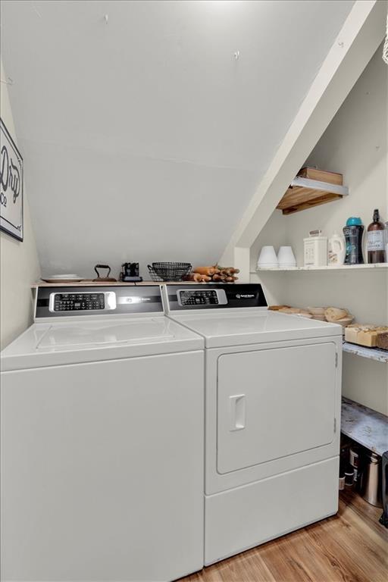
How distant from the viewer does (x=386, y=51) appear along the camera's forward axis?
3.40 feet

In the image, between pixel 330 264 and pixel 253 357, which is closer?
pixel 253 357

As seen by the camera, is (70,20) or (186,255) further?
(186,255)

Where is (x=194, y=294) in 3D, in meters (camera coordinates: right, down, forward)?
(0.00, 0.02, 2.02)

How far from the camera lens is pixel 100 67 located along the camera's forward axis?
1.34 m

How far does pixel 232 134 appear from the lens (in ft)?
5.79

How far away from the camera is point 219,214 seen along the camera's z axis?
2.26 metres

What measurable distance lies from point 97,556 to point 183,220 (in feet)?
6.29

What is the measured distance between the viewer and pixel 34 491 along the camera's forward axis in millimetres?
1033

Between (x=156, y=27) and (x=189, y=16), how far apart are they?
150 mm

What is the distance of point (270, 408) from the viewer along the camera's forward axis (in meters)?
1.39

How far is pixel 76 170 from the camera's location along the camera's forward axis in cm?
170

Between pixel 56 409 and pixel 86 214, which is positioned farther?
pixel 86 214

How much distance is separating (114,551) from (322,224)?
2.49 m

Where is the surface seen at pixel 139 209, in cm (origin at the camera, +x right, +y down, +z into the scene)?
(-38, -56, 201)

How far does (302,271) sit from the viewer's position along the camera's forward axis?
2.72 metres

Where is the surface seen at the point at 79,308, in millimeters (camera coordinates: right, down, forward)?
(-692, 107, 1758)

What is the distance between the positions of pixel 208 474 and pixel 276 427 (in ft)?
1.28

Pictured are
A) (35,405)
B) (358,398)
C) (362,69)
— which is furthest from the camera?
(358,398)

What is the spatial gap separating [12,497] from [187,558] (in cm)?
81

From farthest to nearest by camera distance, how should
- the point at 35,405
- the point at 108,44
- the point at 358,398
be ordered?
1. the point at 358,398
2. the point at 108,44
3. the point at 35,405

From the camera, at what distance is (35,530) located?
3.44ft

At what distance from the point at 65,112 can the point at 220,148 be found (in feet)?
2.91
